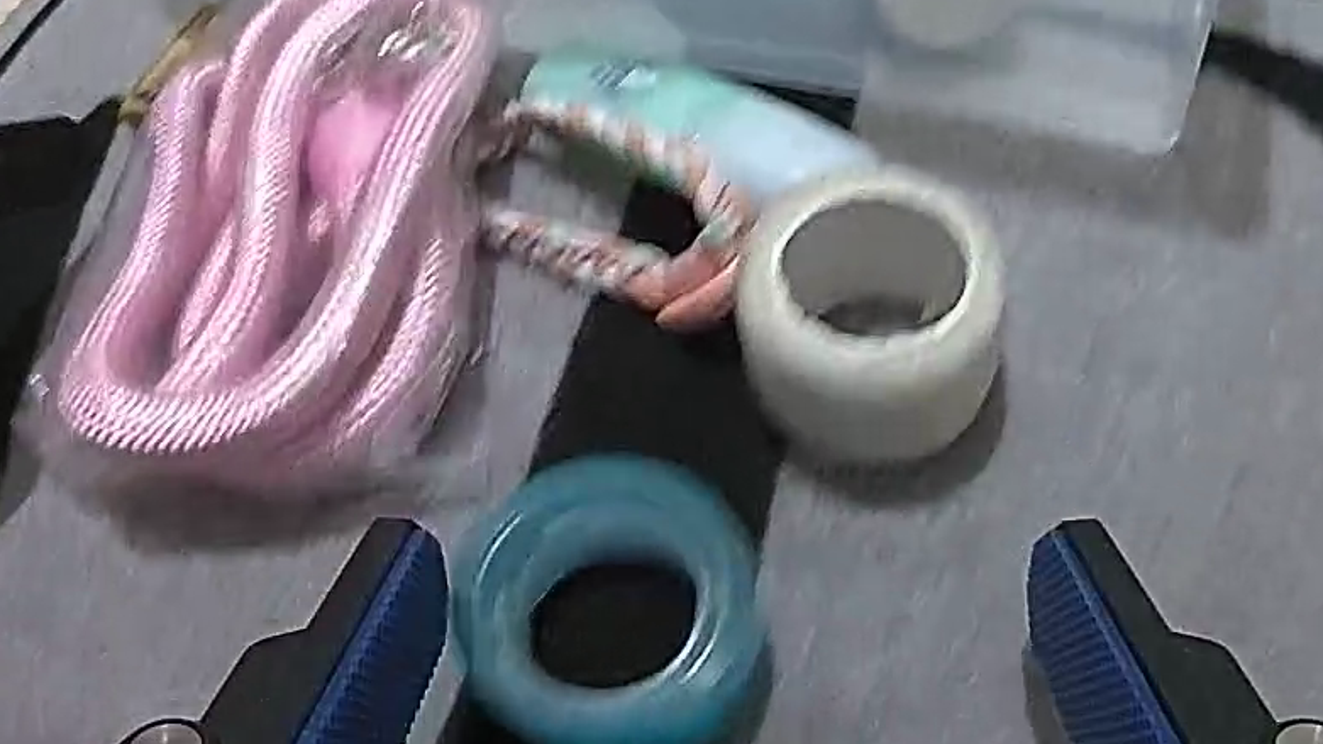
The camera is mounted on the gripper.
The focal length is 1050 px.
object width the white tape roll at (x=868, y=244): 35 millimetres
the white tape roll at (x=868, y=244) distance to camera: 154 millimetres
